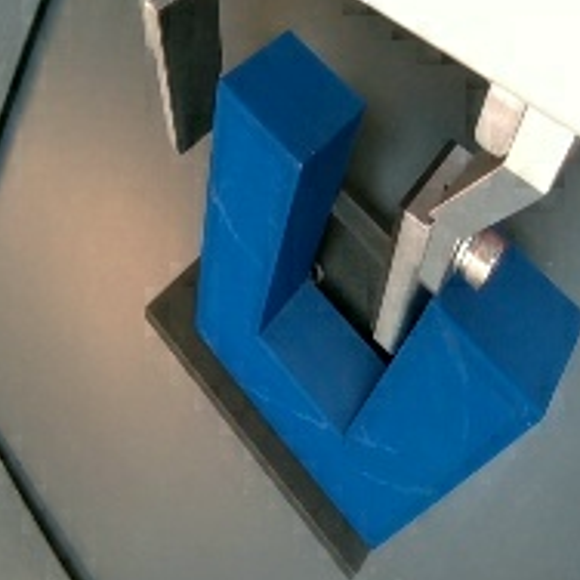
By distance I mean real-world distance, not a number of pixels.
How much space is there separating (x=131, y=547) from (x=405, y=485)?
17.6 cm

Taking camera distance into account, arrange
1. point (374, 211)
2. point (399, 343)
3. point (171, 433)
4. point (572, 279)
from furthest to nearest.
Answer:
point (171, 433) > point (374, 211) > point (572, 279) > point (399, 343)

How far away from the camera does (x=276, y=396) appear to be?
18.7 cm

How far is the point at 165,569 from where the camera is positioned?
0.840ft

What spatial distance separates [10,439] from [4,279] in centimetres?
7.7

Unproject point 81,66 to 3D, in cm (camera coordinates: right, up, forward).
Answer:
(-11.4, 9.2, 25.9)

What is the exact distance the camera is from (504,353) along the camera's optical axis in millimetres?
123

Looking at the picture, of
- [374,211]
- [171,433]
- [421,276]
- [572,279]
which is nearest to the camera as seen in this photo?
[421,276]

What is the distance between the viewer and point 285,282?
0.17m

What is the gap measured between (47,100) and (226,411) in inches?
7.08

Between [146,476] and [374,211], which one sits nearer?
[374,211]

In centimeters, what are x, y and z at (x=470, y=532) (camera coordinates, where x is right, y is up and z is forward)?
(7.5, -7.5, 20.1)

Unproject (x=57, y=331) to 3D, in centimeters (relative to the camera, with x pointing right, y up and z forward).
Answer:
(-13.8, -1.8, 27.5)

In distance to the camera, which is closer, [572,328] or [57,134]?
[572,328]

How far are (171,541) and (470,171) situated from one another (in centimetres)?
21.8

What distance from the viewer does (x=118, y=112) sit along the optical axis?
25.2 centimetres

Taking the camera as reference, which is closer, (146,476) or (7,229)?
(146,476)

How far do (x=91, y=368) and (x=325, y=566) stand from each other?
15.2 cm

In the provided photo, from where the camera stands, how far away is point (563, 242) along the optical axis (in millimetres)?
186

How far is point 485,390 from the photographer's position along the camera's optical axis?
0.410 ft

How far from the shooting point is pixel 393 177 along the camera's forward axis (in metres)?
0.20

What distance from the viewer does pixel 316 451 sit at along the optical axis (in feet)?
0.60

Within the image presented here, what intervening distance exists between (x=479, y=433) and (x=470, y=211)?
0.172 feet
